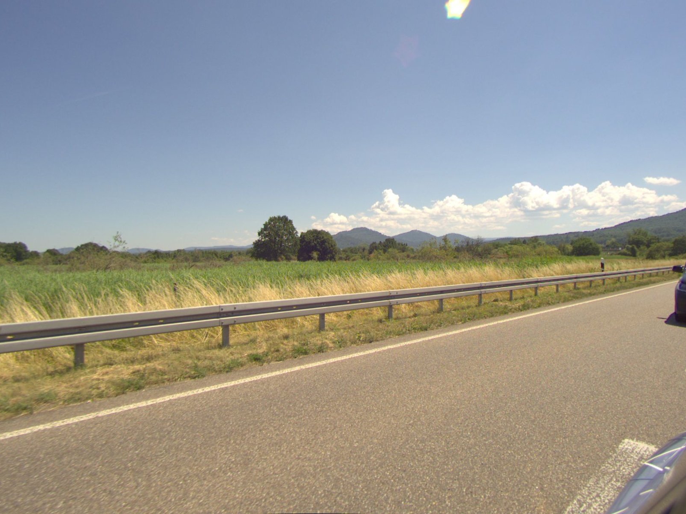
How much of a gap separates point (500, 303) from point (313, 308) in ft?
21.9

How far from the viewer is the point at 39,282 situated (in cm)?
2247

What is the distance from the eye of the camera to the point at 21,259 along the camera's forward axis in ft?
126

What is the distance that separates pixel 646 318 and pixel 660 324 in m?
0.85

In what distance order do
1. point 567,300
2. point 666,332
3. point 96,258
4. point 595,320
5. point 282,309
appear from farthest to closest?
point 96,258, point 567,300, point 595,320, point 666,332, point 282,309

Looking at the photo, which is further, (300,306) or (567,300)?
(567,300)

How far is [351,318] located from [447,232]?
2589 inches

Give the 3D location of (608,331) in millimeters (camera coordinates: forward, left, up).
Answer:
(8469, -5036, -1367)

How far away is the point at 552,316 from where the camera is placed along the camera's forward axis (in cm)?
1030

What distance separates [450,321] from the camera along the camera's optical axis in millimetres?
9389

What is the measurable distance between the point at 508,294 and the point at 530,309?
7.82ft

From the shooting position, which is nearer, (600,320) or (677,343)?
(677,343)

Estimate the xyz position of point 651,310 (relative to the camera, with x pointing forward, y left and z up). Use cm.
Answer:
(1171, -805, -134)

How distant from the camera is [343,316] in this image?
33.9 feet

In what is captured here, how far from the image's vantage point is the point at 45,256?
3739cm

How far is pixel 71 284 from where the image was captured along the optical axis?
68.2 feet

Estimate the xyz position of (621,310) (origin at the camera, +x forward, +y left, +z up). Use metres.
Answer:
(11.62, -7.23, -1.34)

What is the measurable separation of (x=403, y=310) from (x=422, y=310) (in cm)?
76

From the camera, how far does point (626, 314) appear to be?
10.8m

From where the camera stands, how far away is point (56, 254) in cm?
3704

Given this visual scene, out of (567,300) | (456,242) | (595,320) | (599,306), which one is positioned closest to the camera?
(595,320)

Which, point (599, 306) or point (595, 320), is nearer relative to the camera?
point (595, 320)

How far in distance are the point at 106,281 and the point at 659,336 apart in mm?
23348
